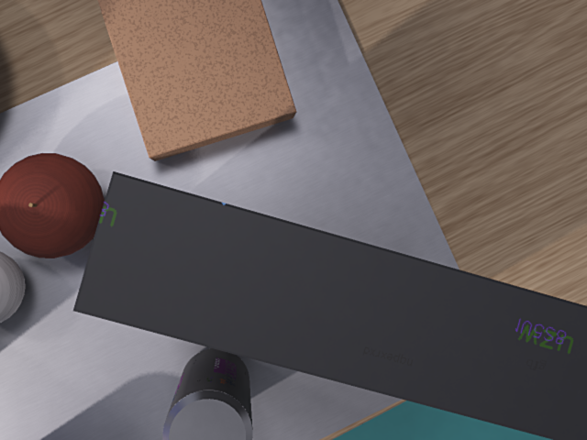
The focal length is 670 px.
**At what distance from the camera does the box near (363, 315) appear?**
About 233 mm

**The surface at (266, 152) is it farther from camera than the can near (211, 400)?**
Yep

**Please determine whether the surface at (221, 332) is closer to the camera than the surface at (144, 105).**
Yep

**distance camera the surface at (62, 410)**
About 518 mm

